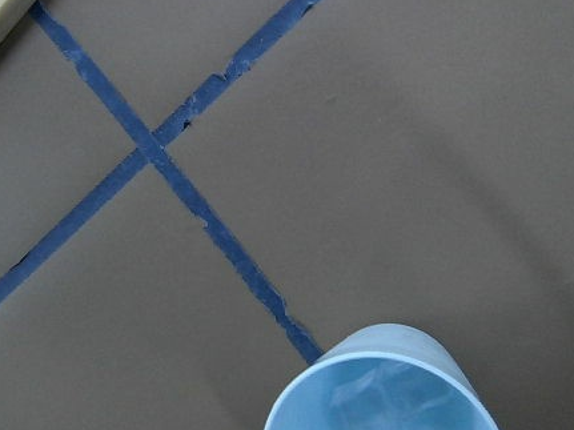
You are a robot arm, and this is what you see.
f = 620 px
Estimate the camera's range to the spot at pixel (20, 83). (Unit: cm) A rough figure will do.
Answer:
Its depth is about 31 cm.
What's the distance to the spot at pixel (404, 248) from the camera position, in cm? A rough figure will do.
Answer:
Looks like 27 cm.
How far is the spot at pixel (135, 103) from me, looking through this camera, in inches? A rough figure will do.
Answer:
It's roughly 12 in from the lens.
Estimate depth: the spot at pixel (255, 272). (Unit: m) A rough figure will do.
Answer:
Somewhere near 0.29 m.
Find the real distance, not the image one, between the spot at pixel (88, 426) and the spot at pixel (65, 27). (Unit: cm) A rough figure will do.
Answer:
It's about 20 cm.
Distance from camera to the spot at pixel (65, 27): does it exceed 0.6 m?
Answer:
no
